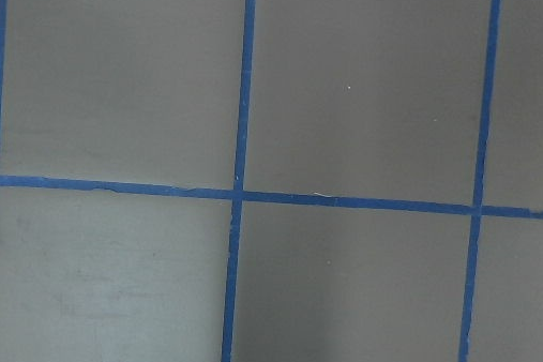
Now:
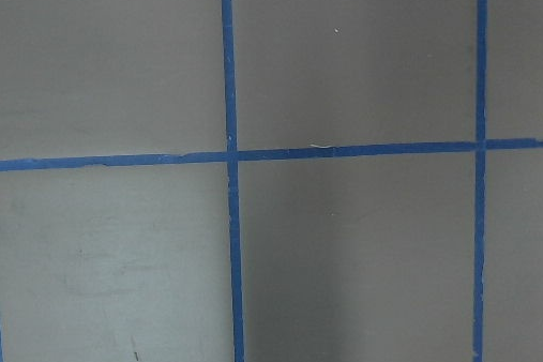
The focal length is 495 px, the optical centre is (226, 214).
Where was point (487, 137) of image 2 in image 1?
[484, 203]
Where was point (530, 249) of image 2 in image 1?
[516, 314]
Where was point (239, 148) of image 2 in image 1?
[245, 188]
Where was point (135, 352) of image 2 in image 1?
out of view
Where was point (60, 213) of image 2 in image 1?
[64, 233]
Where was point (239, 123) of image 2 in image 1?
[247, 164]
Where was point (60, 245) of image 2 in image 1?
[60, 264]
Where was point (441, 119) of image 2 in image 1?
[441, 181]
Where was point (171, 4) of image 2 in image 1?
[195, 46]
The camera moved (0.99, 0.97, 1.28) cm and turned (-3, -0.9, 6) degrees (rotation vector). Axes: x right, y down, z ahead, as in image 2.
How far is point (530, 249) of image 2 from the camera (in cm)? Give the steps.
In image 1: (516, 314)
Lens distortion: small
Corrected for the turn = (516, 314) rotated by (3, 0.9, -6) degrees = (532, 257)
Disparity in y = 257 − 249 = 8 px, too small to triangulate
Estimated depth ≈ 49.1 cm
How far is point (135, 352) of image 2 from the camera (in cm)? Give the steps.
In image 1: out of view, so can't triangulate
Estimated depth ≈ 49.6 cm
